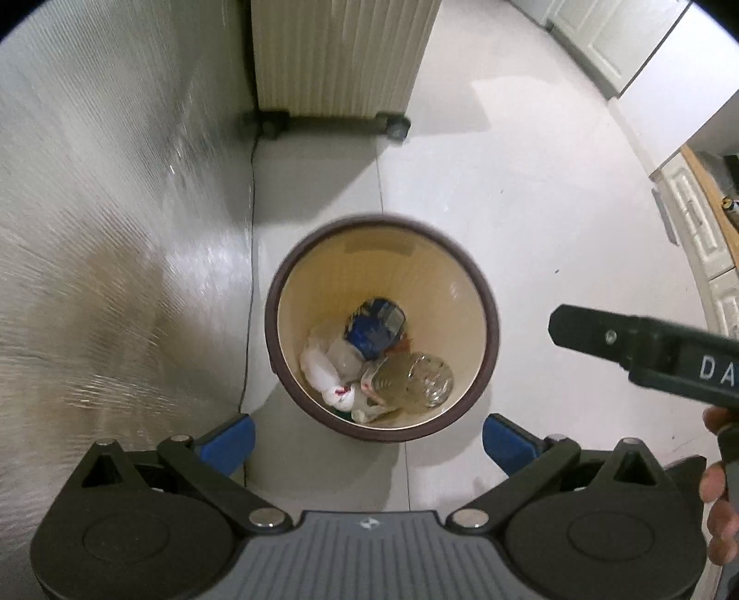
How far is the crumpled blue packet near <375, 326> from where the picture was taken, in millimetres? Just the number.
528

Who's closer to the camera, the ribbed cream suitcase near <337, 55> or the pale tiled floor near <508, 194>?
ribbed cream suitcase

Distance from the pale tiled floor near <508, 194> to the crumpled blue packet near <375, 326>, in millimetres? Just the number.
535

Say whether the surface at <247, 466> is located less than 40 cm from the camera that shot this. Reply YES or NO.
NO

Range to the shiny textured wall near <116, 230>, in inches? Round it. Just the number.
7

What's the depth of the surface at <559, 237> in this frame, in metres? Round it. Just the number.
0.75

